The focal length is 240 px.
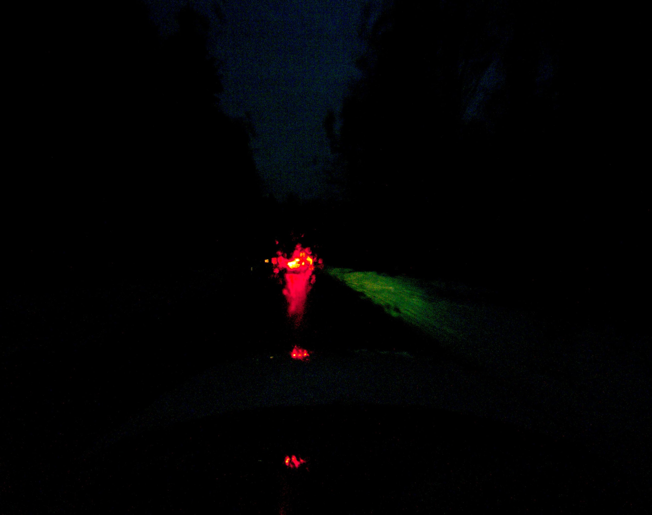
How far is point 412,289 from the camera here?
383 inches

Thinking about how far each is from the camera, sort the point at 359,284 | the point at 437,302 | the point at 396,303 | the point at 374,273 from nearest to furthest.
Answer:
the point at 437,302 → the point at 396,303 → the point at 359,284 → the point at 374,273

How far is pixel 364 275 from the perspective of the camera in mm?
15196

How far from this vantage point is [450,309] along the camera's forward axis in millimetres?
6348

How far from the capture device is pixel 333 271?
72.1 feet

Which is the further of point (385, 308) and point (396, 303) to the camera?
point (396, 303)

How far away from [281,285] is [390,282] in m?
5.80

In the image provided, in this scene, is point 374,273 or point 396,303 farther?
point 374,273

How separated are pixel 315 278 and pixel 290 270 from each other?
9485mm

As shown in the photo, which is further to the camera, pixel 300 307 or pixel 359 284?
pixel 359 284

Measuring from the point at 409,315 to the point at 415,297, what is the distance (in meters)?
2.03

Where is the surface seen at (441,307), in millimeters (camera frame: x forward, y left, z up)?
(6503, -2963, -1361)

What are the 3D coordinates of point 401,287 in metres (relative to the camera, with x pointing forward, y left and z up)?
(10.53, -3.06, -1.35)

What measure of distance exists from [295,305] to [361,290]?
3.85 meters

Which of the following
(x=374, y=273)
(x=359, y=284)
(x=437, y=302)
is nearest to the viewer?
(x=437, y=302)

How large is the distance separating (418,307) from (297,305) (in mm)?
3633

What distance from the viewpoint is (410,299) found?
804 cm

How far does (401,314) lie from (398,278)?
643cm

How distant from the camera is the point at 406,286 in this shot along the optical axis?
10.7 m

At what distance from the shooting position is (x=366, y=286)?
11.6m

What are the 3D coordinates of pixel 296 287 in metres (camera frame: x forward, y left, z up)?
(12.18, 1.67, -1.56)

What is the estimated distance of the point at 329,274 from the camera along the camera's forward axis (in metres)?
20.6

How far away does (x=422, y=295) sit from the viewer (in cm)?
854
